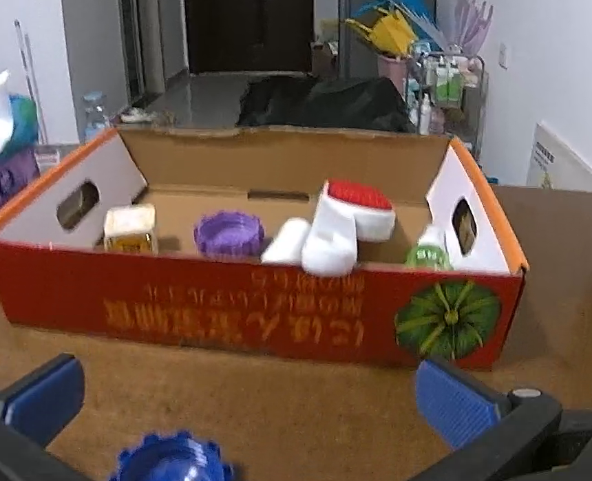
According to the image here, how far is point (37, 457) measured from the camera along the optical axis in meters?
0.063

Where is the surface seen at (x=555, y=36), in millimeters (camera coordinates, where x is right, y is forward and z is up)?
(709, 1173, 542)

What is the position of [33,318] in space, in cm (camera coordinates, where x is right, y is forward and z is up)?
(-17.4, 30.8, -5.3)

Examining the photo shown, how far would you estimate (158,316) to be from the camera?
0.290m

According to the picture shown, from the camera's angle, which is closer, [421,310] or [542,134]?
[421,310]

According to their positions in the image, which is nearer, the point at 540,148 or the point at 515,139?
the point at 540,148

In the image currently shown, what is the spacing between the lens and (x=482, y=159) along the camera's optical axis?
1859 mm

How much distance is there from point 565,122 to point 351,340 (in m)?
1.162

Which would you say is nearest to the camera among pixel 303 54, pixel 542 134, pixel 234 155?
pixel 234 155

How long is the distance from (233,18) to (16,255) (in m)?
4.506

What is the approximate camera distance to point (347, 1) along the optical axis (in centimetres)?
265.6

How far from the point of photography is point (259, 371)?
0.290m

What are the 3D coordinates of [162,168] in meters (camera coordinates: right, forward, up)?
(-0.130, 0.490, 0.071)

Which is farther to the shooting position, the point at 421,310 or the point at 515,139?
the point at 515,139

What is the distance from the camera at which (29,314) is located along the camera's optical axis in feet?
1.005

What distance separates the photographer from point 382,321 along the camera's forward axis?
0.274 metres

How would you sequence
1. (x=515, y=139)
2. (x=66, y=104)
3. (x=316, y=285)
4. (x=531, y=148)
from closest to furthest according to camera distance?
(x=316, y=285)
(x=531, y=148)
(x=515, y=139)
(x=66, y=104)

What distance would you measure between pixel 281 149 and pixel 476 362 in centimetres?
27.0

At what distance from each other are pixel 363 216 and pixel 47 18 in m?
2.648

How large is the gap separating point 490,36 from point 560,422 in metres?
1.951

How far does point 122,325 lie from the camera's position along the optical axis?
0.298 metres

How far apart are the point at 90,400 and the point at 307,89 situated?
134.9 cm

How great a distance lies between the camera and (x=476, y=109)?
1.864 m
